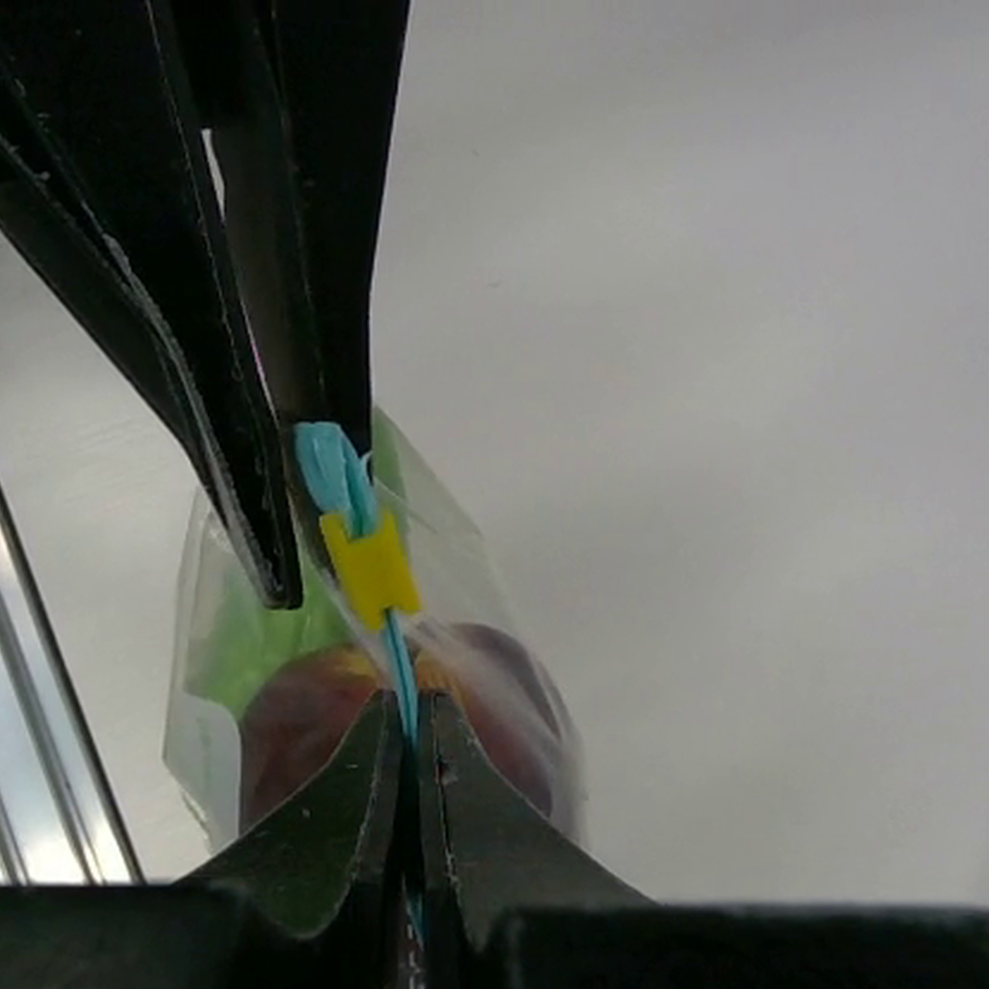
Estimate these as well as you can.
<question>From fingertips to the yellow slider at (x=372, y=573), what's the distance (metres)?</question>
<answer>0.035 metres</answer>
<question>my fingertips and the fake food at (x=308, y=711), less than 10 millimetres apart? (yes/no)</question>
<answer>No</answer>
